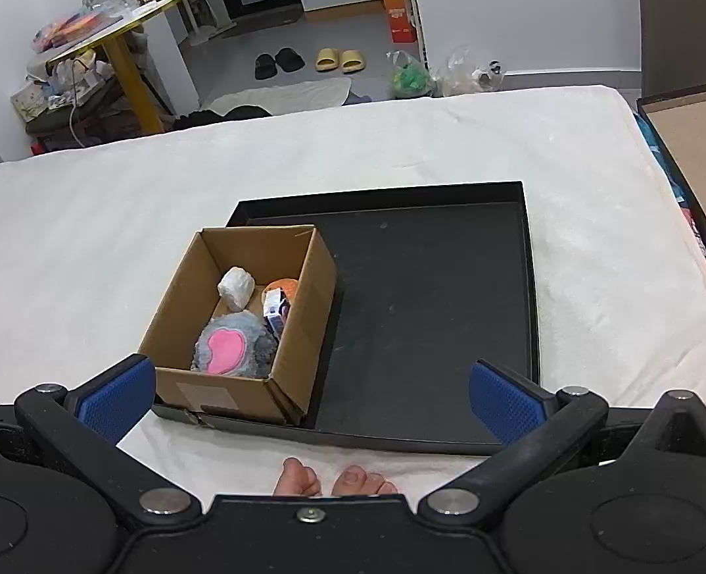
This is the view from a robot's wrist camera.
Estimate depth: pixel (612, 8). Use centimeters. 135.6 centimetres
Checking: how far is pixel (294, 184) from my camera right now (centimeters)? 76.5 centimetres
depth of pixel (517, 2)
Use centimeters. 142.4 centimetres
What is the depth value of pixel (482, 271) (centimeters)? 55.0 centimetres
